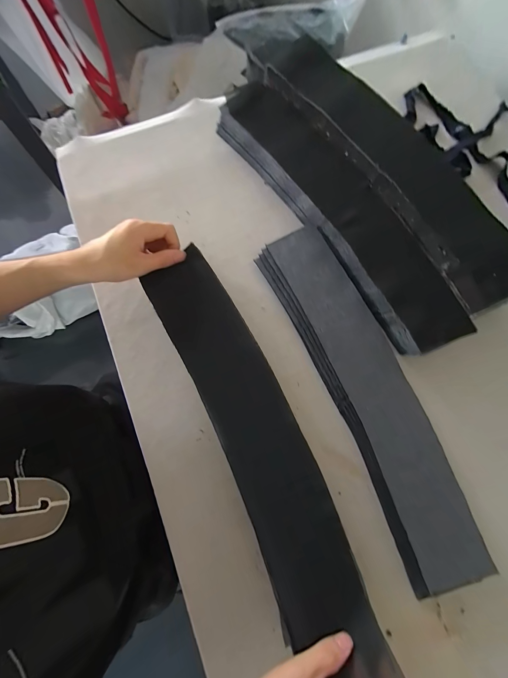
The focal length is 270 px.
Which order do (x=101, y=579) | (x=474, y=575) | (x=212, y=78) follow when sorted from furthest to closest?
(x=212, y=78) → (x=474, y=575) → (x=101, y=579)

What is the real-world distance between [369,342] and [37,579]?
0.431 m

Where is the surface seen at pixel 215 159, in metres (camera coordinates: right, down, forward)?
(-0.067, -0.314, 0.480)

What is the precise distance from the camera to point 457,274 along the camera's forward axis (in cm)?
37.3

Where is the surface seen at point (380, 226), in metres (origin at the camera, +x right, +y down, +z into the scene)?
(0.178, -0.159, 0.386)

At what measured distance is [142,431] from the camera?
0.392 m

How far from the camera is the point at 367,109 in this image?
0.424 m

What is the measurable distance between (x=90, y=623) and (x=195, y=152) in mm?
636

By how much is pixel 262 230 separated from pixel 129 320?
257 mm

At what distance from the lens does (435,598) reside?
352mm

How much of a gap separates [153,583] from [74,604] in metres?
0.120

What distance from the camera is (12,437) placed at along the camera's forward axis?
0.271 m

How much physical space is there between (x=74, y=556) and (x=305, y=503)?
246 mm

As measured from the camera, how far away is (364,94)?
1.375 feet

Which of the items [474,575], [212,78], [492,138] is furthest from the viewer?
[212,78]

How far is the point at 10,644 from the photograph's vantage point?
0.202 m

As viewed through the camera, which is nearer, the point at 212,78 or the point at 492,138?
the point at 492,138

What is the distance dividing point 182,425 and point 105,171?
44.8 centimetres

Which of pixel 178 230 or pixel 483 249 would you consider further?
pixel 178 230

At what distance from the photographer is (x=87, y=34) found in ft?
2.905

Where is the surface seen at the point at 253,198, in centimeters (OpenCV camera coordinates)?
(-0.1, -23.9, 46.5)

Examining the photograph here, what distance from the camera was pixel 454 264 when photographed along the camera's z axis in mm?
369

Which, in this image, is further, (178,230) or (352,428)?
(178,230)
